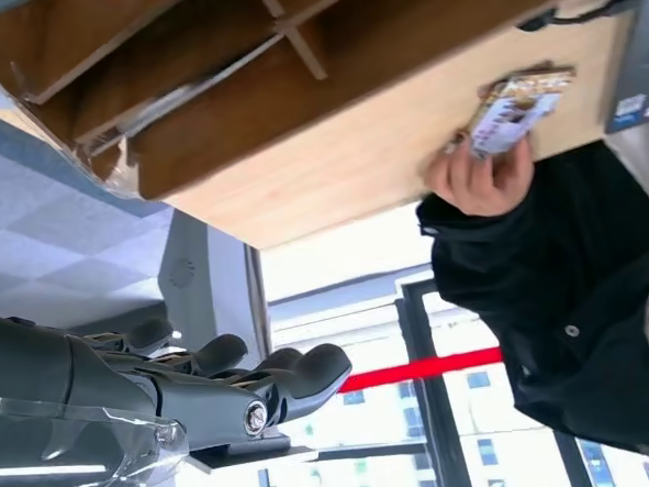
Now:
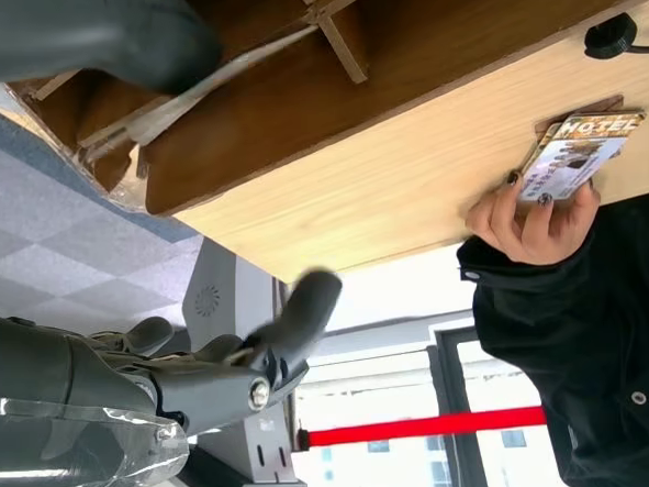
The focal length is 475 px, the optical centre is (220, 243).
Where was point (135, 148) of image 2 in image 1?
[123, 141]
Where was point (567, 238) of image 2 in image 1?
[512, 190]
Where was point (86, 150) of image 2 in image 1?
[82, 146]
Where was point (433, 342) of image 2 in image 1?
[400, 295]
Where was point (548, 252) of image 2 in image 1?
[496, 204]
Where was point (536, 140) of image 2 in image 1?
[480, 102]
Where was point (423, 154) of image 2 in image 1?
[380, 122]
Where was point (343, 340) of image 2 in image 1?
[316, 300]
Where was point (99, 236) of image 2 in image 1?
[67, 217]
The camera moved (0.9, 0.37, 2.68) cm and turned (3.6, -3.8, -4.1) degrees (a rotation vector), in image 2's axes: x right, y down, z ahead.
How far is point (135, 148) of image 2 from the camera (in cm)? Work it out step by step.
Match in image 1: (123, 141)
Lens distortion: small
Corrected for the turn = (123, 141) rotated by (-3.6, 3.8, 4.1) degrees = (163, 167)
Parallax in x = 163 − 135 = 28 px
Pixels from centre = 163 − 220 = -57 px
Depth = (focal length × move right − pixels from centre × move ahead) ÷ parallax = (475 × 0.9 − (-57) × 2.68) ÷ 28 = (427.5 − (-152.76)) ÷ 28 = 580.26 ÷ 28 = 20.7 cm
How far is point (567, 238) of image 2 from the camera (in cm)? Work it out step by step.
Match in image 1: (512, 190)
Lens distortion: small
Corrected for the turn = (512, 190) rotated by (-3.6, 3.8, 4.1) degrees = (558, 241)
Parallax in x = 558 − 567 = -9 px, too small to triangulate
Estimated depth ≈ 41.9 cm
